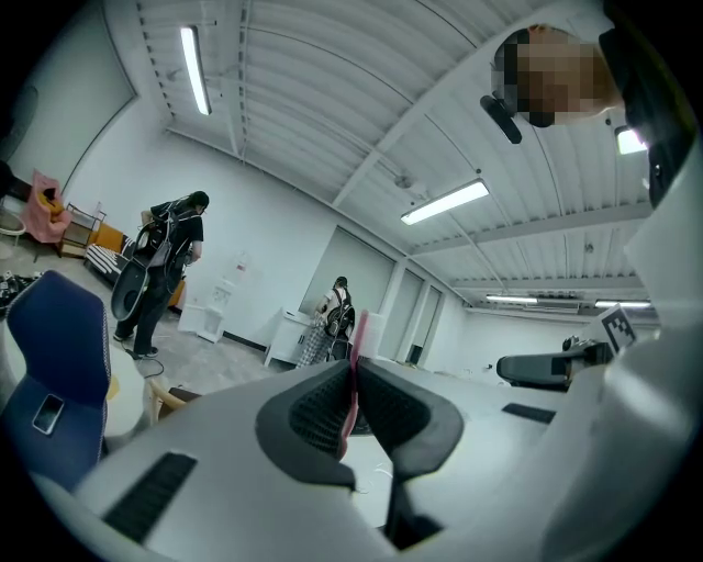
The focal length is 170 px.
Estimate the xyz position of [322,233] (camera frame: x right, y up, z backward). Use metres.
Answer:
(-0.497, 0.831, -2.831)

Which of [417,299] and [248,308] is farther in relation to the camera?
[417,299]

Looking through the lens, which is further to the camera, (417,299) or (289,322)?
(417,299)

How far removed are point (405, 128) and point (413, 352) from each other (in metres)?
4.434

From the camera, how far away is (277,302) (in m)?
2.475

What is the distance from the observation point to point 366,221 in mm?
2924

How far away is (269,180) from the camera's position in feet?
7.902

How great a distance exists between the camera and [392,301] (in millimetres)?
3424

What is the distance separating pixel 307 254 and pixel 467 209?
247.4 cm

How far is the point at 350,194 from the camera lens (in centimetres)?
254.1

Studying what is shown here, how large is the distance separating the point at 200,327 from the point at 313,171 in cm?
275.5

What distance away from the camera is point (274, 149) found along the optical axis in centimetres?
201.6

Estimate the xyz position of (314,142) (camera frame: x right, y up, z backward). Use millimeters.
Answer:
(-458, 1764, -1732)

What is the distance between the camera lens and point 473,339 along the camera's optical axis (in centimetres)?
403.9

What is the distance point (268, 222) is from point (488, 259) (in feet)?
12.771

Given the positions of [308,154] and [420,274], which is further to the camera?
[420,274]

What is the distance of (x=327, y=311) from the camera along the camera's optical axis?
2037 millimetres
